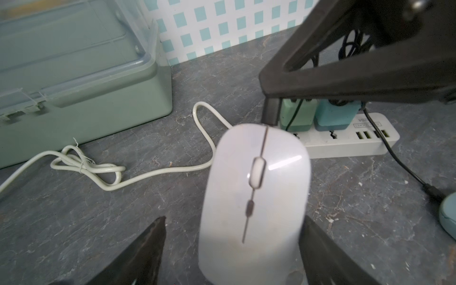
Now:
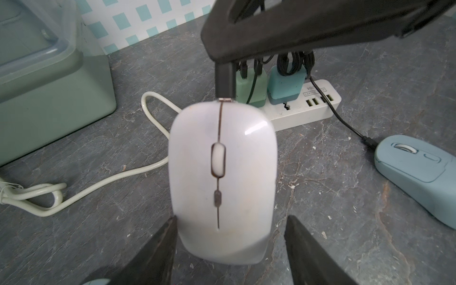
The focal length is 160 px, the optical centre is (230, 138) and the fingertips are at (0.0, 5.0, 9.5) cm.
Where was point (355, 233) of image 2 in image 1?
out of view
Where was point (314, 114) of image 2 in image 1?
[364, 148]
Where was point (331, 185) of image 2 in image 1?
[377, 230]
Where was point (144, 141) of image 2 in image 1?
[190, 144]
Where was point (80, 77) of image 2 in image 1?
[152, 83]
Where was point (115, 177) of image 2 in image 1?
[162, 171]
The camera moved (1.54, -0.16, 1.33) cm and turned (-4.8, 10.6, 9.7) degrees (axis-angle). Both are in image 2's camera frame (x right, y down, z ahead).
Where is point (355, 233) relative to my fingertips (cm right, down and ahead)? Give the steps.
Match in image 1: out of view, so can't triangulate
Depth by eye ≈ 16.8 cm
Right of the camera ≈ 13.2 cm
Down from the camera ≈ 9.4 cm
Offset = (right, down, depth) - fingertips = (13.2, 9.4, 16.8) - (0.0, 5.0, 9.5) = (13.2, 4.4, 7.3) cm
Between the fingers? no
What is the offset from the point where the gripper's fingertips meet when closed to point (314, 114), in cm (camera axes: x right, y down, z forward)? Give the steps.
Match in image 1: (364, 148)
Lens distortion: small
Corrected for the turn = (364, 148) rotated by (4.8, -10.6, -9.7) degrees = (319, 116)
Parallax in x = 319 - 314 = 5 px, too small to triangulate
Depth by eye ≈ 23.1 cm
Right of the camera ≈ 12.3 cm
Down from the camera ≈ -3.1 cm
Offset = (right, down, depth) - fingertips = (12.3, -3.1, 23.1) - (0.0, 5.0, 9.5) = (12.3, -8.1, 13.6) cm
Between the fingers? no
